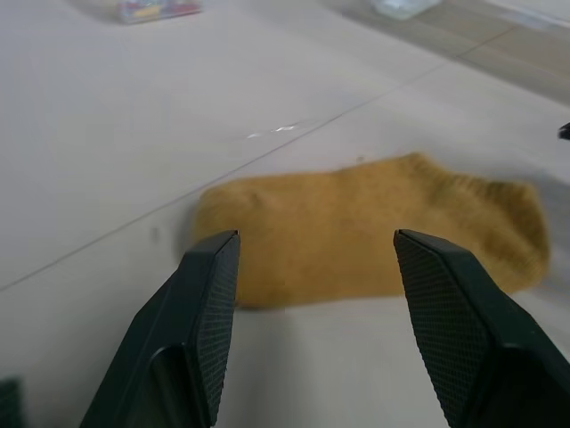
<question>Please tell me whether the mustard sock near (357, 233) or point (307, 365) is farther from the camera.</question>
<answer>Farther: the mustard sock near (357, 233)</answer>
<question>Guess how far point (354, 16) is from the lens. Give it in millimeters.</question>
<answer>It's roughly 421 mm from the lens.</answer>
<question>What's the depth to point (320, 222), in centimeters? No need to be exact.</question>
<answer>Maybe 17 cm.</answer>
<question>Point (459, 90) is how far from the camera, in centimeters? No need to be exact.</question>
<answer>It's 31 cm away.</answer>
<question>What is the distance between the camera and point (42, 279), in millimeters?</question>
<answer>Maybe 135 mm.</answer>
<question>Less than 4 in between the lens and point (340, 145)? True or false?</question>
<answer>false</answer>
